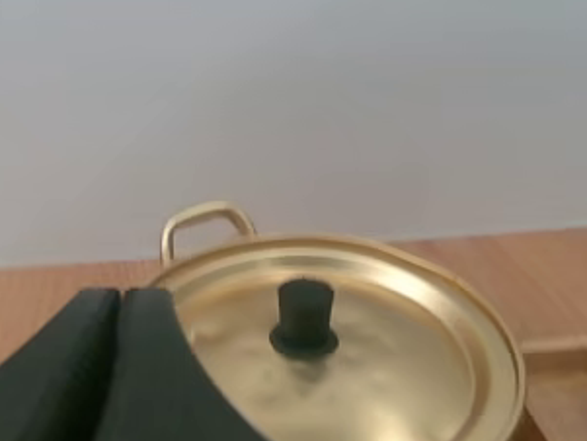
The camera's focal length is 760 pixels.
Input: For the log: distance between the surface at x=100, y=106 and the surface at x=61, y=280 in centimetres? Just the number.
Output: 11.9
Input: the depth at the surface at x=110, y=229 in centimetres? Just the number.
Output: 50.7
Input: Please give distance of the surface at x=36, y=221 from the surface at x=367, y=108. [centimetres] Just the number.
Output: 23.1
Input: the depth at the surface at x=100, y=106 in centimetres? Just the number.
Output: 46.3
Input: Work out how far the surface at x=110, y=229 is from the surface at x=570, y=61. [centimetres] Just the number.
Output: 32.2
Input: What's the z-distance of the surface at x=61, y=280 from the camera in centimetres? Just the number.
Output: 49.4
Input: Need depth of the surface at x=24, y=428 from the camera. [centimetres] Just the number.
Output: 7.4
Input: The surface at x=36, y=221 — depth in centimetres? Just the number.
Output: 49.5
